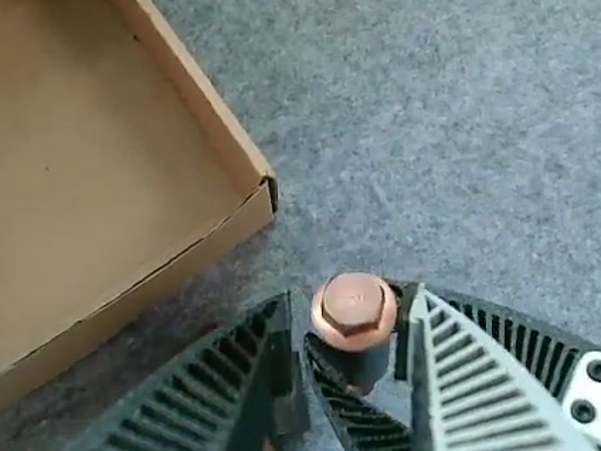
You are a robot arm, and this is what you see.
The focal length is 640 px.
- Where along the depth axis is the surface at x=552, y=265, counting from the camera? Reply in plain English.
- 11.9 inches.
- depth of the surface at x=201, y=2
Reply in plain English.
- The surface at x=201, y=2 sits about 12.7 inches away.
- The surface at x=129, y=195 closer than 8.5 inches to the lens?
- No
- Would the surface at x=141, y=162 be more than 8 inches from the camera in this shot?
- Yes
